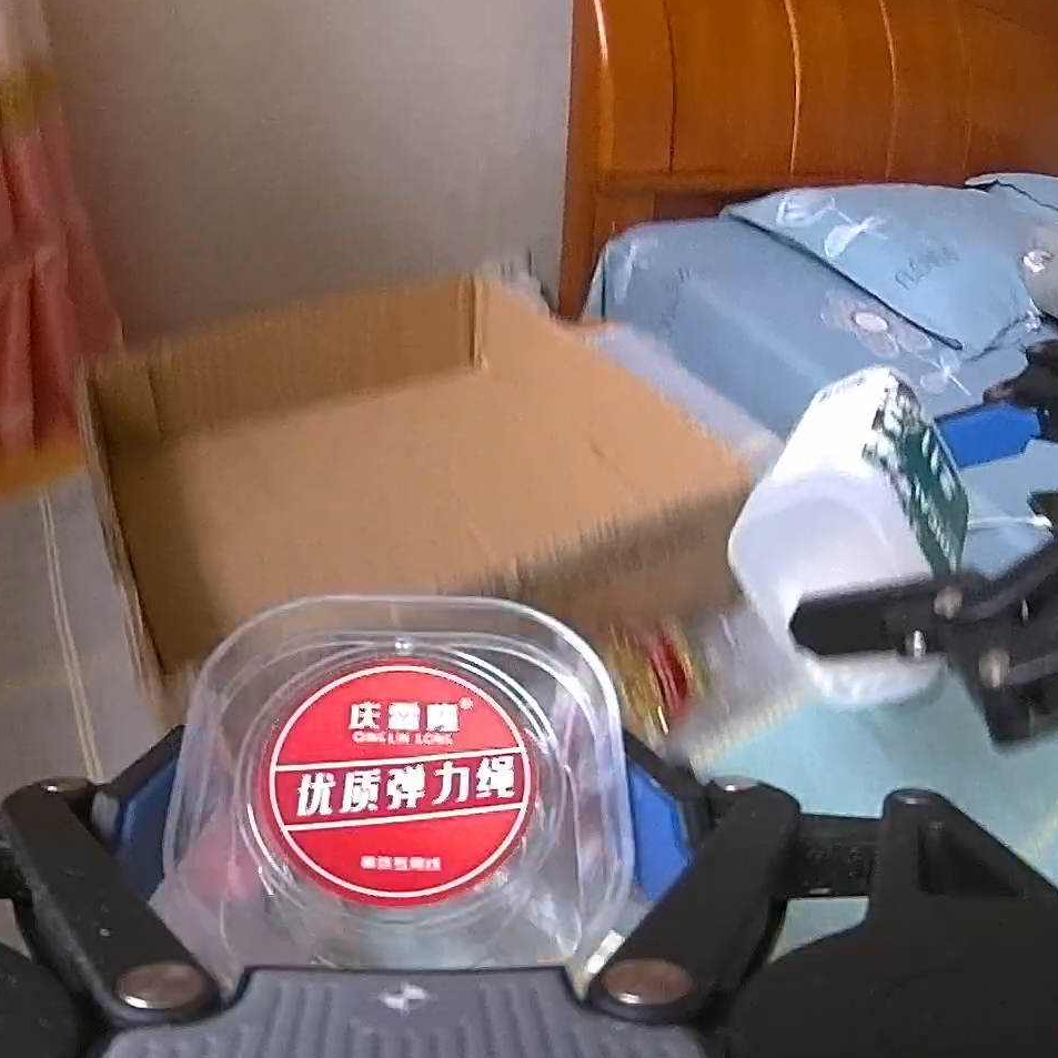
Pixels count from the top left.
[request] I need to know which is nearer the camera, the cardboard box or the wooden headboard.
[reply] The cardboard box.
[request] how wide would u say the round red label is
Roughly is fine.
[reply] 4 cm.
